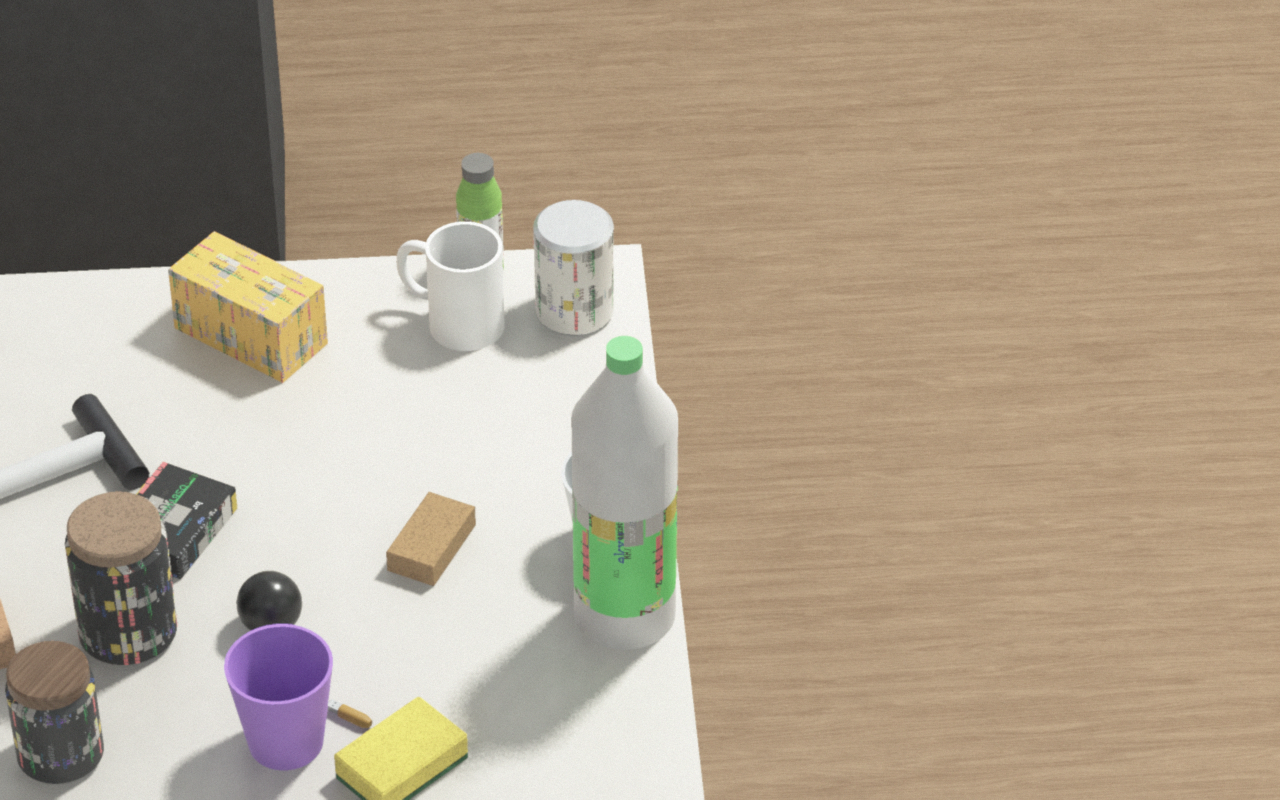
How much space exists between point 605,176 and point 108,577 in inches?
82.02

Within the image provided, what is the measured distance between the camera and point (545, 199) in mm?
5036

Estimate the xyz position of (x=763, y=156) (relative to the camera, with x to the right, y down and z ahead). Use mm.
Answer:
(170, -336, 5103)

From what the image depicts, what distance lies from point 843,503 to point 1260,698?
22.85 inches

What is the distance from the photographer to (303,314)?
339.5cm

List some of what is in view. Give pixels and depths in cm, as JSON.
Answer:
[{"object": "jar", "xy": [54, 712], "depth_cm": 300.0}, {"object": "hammer", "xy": [80, 453], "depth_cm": 331.7}]

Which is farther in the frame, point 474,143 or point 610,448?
point 474,143

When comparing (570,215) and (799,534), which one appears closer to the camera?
(570,215)

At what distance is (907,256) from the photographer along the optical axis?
4.951 m

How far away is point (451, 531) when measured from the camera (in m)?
3.241

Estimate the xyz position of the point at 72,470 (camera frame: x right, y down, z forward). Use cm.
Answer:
(-51.0, 6.3, 332.4)

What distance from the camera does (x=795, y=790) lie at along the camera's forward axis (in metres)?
4.269

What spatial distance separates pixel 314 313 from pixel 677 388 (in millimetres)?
1397

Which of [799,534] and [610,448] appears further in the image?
[799,534]

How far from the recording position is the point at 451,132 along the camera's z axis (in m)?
5.140

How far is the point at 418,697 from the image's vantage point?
309.2 centimetres

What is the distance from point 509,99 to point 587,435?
87.54 inches

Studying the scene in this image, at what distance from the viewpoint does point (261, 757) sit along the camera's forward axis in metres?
3.067
